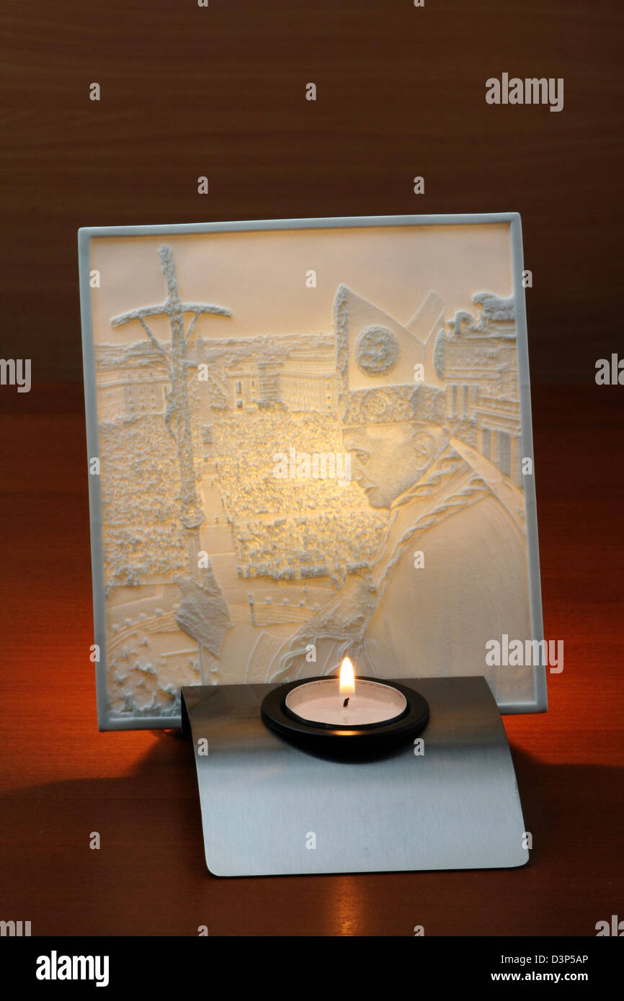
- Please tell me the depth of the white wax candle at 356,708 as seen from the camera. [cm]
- around 49.6 centimetres
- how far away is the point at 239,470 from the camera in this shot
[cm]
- around 53.6 centimetres
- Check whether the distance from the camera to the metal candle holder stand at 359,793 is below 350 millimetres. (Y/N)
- N
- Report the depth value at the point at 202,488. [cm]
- around 53.5 centimetres
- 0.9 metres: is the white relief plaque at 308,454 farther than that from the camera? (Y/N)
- N
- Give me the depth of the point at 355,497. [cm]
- around 53.8 centimetres
